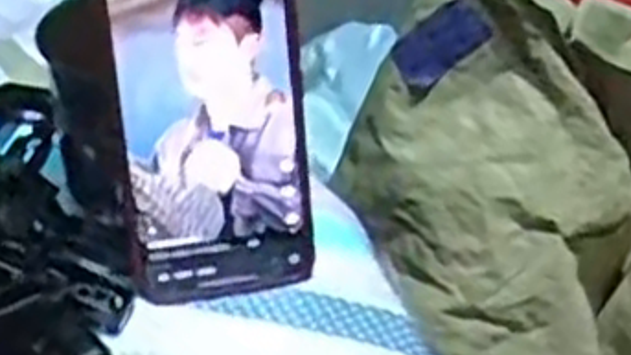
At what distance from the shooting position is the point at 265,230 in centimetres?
50.0

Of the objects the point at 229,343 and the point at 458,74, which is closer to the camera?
the point at 229,343

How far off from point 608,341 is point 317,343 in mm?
843

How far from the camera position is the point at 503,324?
1.183 metres

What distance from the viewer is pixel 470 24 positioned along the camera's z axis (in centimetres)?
110.6

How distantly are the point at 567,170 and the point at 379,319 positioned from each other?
663mm

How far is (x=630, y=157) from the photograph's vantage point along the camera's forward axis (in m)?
1.152

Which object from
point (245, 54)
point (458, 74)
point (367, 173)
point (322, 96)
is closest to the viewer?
point (245, 54)

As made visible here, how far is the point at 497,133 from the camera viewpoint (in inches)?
44.15

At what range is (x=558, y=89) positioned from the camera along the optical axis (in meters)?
1.098

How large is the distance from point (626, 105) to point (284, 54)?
28.51 inches

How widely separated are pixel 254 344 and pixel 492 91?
67.6 cm

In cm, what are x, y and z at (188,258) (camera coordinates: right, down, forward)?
(-5.3, 3.4, 50.0)

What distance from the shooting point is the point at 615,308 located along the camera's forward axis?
1232 mm

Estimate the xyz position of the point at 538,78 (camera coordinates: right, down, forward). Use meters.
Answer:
(0.212, -0.094, 1.102)

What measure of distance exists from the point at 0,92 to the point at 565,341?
74.9 cm

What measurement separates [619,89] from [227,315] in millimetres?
720

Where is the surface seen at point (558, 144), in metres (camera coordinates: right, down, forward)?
(0.235, -0.032, 1.123)

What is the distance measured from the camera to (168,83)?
1.550 ft

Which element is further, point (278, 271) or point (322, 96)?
point (322, 96)

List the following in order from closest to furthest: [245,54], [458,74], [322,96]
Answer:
[245,54]
[458,74]
[322,96]

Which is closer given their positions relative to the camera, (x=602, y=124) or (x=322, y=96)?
(x=602, y=124)

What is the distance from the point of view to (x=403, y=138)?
3.807ft
